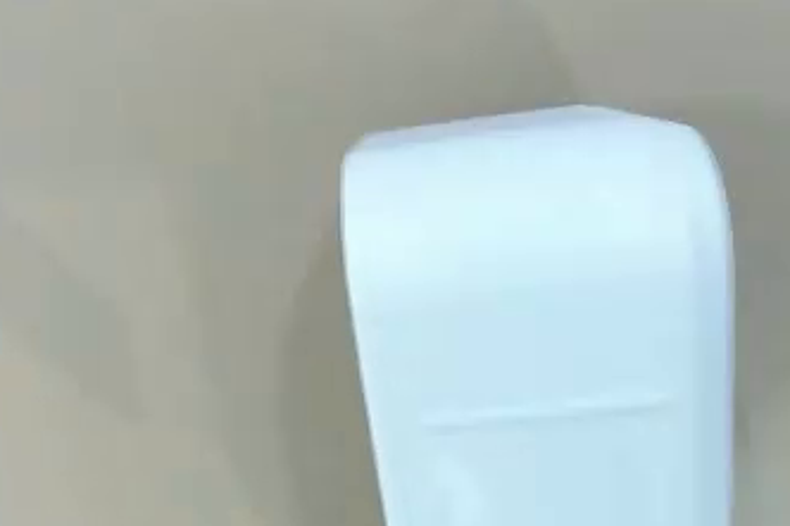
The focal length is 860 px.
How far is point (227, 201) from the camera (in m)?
0.16
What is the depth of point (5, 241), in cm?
16.1
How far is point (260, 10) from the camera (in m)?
0.15
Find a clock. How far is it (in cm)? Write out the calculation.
Location: (546, 498)
Edges: (384, 512), (730, 486)
Apparent size = sqrt((730 - 384)^2 + (512 - 486)^2) = 347 px
Real size: about 4.7 cm
Distance = focal length * real size / apparent size = 860 * 4.7 / 347 = 11.6 cm
